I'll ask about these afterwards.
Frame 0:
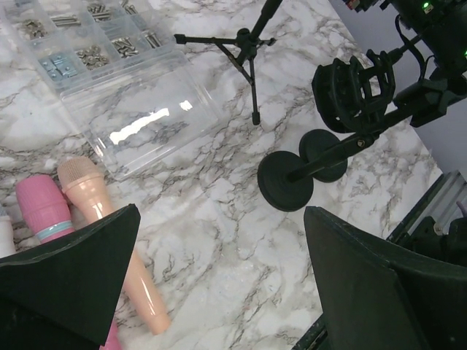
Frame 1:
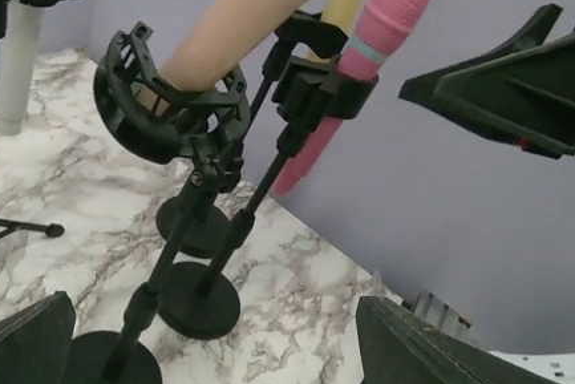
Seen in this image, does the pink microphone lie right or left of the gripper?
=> Right
